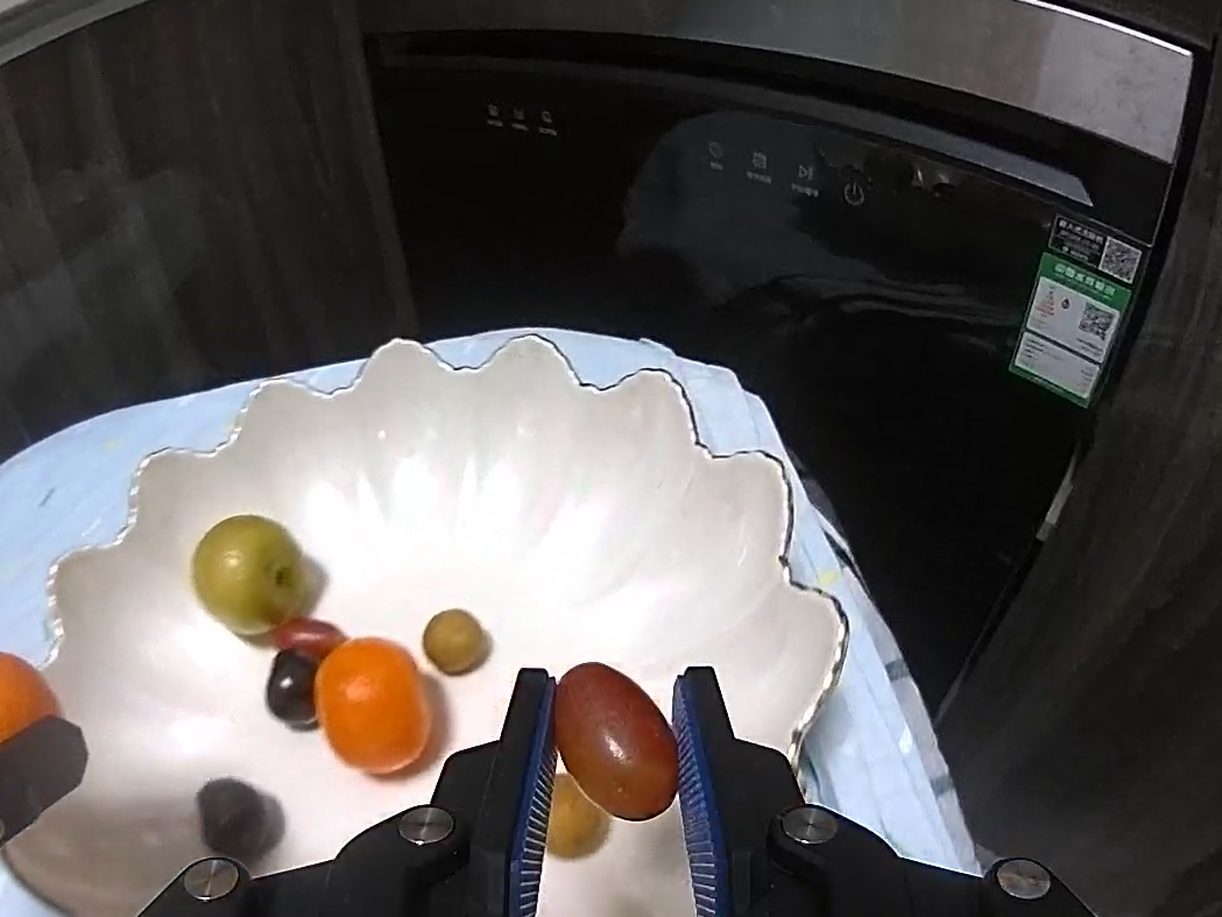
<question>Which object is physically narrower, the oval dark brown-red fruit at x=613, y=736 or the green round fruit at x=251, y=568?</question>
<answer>the oval dark brown-red fruit</answer>
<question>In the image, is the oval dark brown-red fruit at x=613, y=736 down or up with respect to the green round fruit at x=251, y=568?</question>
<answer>down</answer>
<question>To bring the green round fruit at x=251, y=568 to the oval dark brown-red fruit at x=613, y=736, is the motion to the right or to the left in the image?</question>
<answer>right</answer>
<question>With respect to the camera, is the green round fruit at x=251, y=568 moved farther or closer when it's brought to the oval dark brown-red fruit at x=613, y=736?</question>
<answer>closer</answer>
